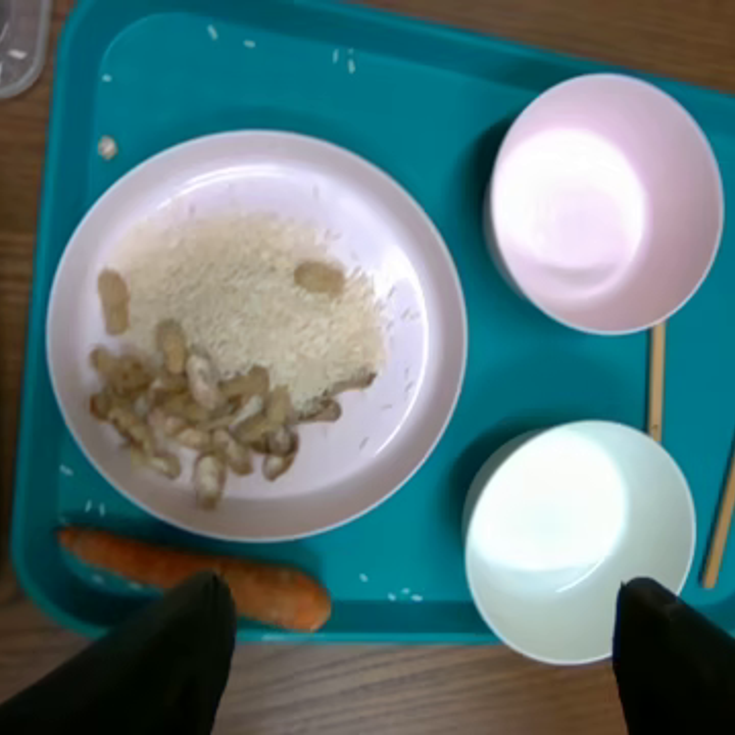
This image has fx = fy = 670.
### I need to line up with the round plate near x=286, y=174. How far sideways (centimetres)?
I need to move sideways to line up with the round plate near x=286, y=174, and the move is 6.5 centimetres to the left.

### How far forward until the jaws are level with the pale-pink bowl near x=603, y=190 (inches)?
Only counting the approach direction, the pale-pink bowl near x=603, y=190 is forward of the fingertip plane by 11.3 inches.

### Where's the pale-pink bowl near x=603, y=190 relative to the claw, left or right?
To bring the tool in line with the pale-pink bowl near x=603, y=190, nudge it right.

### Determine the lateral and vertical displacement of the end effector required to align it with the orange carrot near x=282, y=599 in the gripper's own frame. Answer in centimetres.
To center the orange carrot near x=282, y=599 on the tool axis, the gripper moves 6.5 centimetres to the left and 15.4 centimetres down.

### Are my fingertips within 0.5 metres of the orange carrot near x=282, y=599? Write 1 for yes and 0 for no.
1

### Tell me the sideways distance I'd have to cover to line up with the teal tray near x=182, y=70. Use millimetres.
The horizontal offset in the image from the tool tip to the teal tray near x=182, y=70 is 112 millimetres to the left.

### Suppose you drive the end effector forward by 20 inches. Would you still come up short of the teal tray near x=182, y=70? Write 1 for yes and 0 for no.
0

